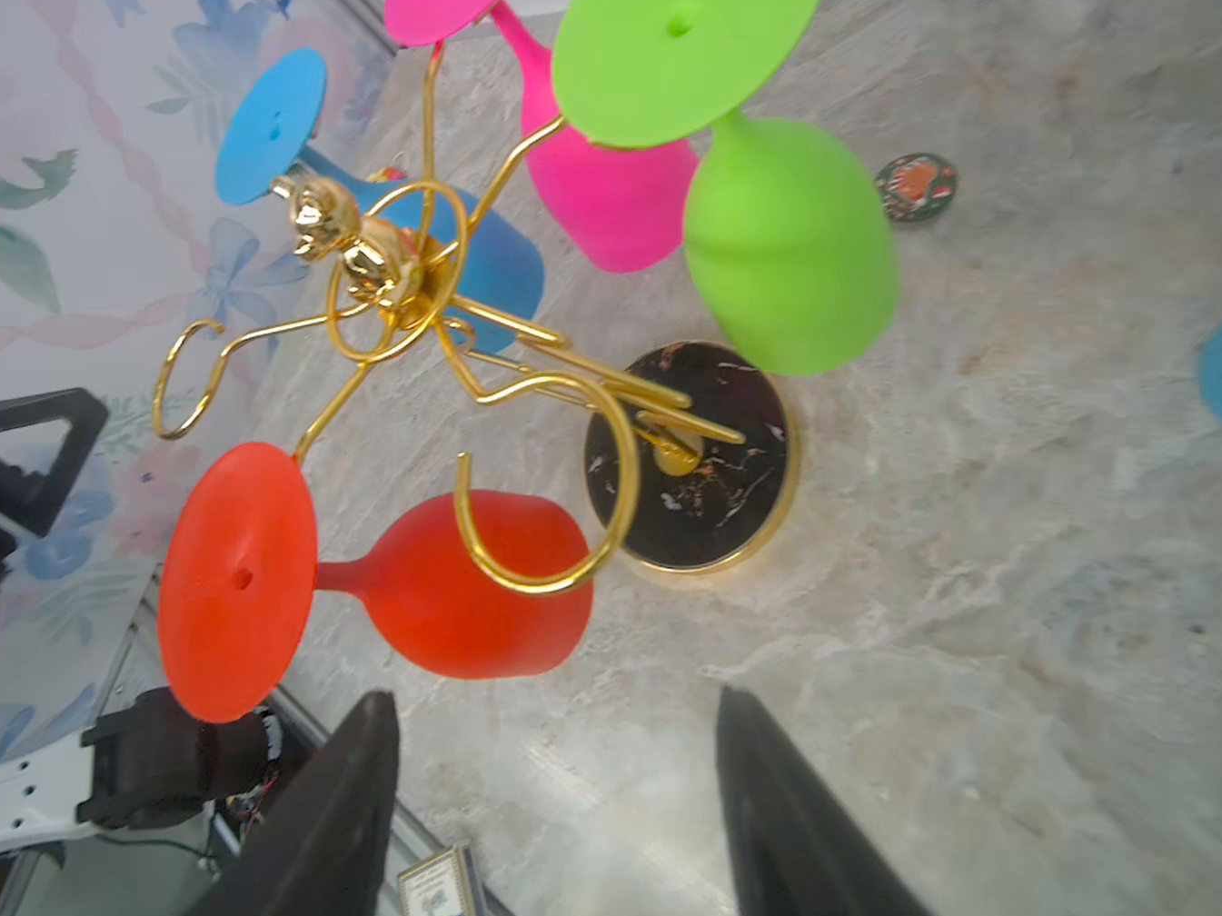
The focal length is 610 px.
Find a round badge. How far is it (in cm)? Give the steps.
Position in the image: (920, 178)
Edges: (910, 155), (928, 218)
Size in the image = √((928 − 910)² + (218 − 155)²) = 66 px
Actual size ≈ 4.7 cm
Depth = focal length × actual size ÷ size in the image = 610 × 4.7 ÷ 66 = 43.4 cm
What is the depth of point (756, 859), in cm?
7.9
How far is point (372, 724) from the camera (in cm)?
8.5
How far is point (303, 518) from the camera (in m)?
0.18
